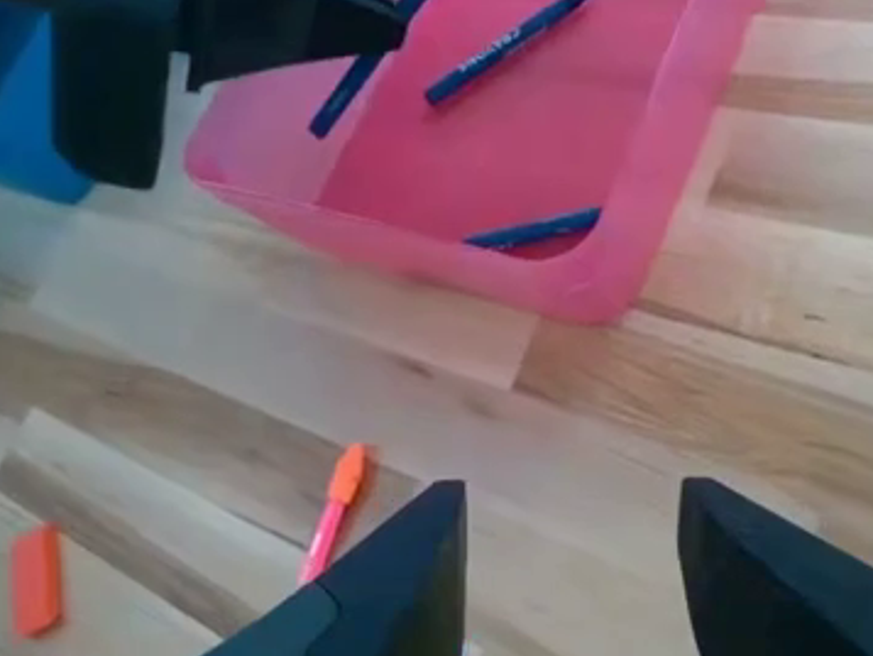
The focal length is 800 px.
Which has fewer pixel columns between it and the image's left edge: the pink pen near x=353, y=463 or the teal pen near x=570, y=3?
The pink pen.
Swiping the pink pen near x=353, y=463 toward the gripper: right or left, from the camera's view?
Right.
